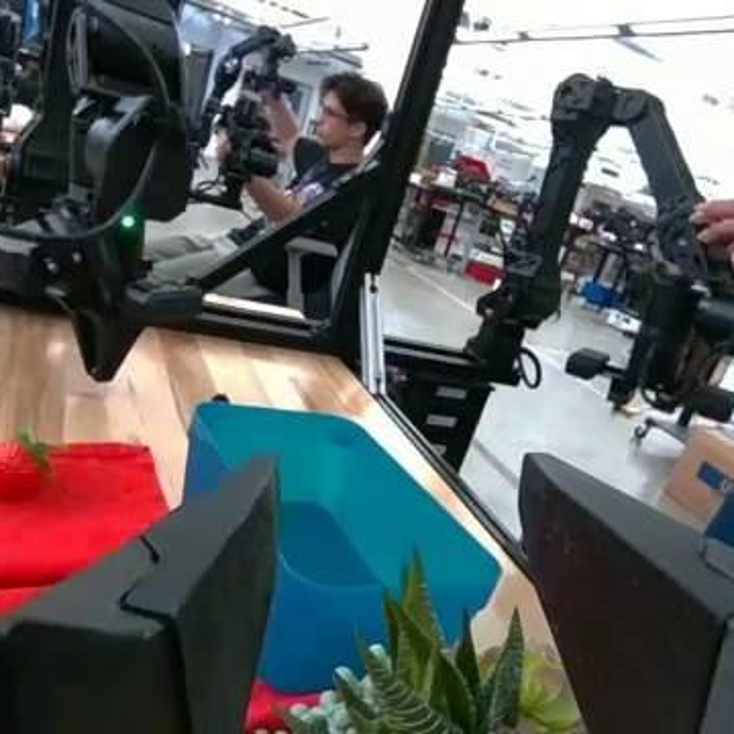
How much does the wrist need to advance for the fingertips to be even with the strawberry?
approx. 9.7 inches
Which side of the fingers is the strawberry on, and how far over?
left 8.3 inches
